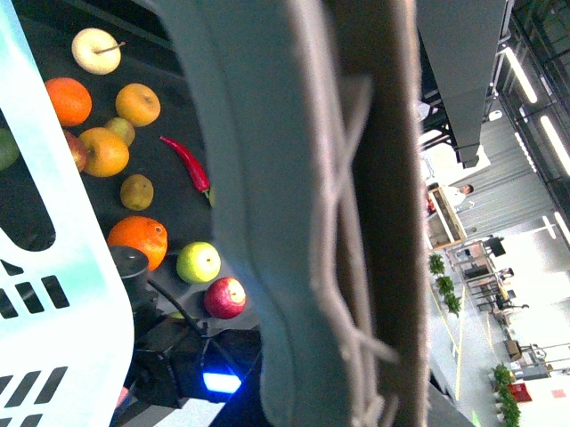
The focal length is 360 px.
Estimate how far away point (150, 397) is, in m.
0.362
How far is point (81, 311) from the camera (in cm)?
21.9
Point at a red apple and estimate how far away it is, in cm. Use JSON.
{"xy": [224, 300], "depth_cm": 66.2}
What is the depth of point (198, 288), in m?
0.689
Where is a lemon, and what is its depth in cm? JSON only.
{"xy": [137, 190], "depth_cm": 61.2}
